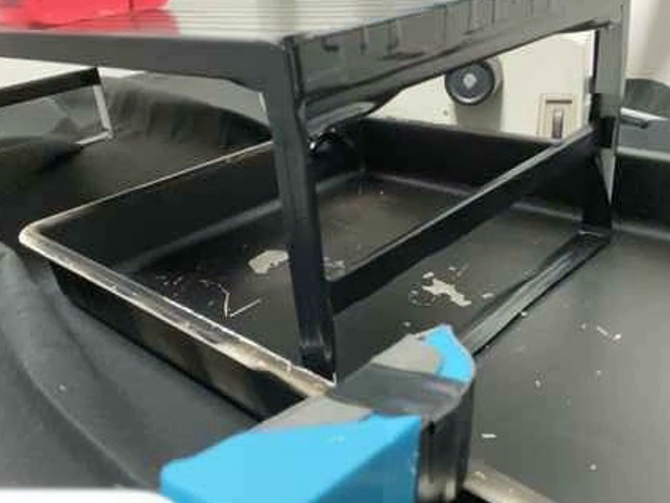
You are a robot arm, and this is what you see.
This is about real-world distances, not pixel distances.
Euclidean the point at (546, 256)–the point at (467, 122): 20.1 cm.
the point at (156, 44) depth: 23.7 cm.
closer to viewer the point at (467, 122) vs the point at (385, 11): The point at (385, 11).
